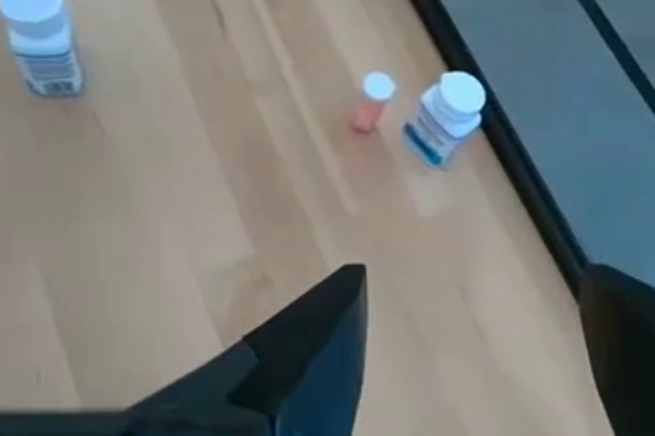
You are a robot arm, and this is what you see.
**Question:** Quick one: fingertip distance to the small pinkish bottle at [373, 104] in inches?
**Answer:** About 15.3 inches

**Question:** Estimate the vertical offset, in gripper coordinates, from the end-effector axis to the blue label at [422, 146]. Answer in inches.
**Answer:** 3.3 inches down

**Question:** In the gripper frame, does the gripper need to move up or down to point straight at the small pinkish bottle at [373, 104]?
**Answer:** Down

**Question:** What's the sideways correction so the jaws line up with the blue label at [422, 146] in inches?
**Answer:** 0.1 inches left

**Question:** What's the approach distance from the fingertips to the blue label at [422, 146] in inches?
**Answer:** About 16.3 inches

